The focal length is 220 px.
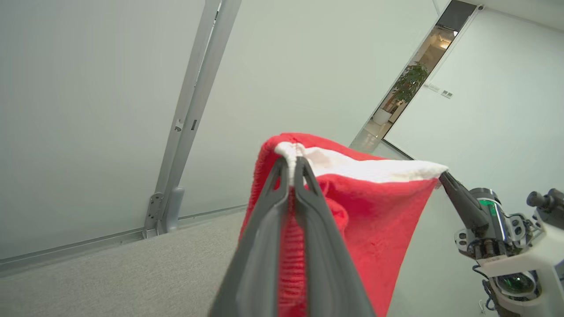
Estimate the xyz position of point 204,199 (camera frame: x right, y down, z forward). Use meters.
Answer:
(-0.307, 0.195, 0.836)

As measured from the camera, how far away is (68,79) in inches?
14.57

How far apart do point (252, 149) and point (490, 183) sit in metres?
3.249

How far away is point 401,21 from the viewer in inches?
32.26

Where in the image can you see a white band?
[379,169]

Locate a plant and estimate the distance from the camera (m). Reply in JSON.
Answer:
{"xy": [410, 83], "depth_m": 3.362}

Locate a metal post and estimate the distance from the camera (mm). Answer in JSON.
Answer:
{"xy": [193, 110], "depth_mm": 572}

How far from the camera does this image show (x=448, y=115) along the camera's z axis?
9.461ft

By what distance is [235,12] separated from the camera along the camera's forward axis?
48.0 centimetres

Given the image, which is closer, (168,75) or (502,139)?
(168,75)

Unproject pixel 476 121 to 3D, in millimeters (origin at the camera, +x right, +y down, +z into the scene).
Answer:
(2487, -367, 2671)

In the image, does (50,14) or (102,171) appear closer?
(50,14)

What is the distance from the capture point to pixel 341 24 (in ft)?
2.258

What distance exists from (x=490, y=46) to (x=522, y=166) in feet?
4.937

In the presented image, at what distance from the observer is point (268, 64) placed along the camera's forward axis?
625 mm

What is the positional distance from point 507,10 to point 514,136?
4.830ft

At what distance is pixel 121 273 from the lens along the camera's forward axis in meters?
0.341

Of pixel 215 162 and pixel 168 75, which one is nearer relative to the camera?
pixel 168 75

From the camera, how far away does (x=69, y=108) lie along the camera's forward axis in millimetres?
395

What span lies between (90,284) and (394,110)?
13.632ft
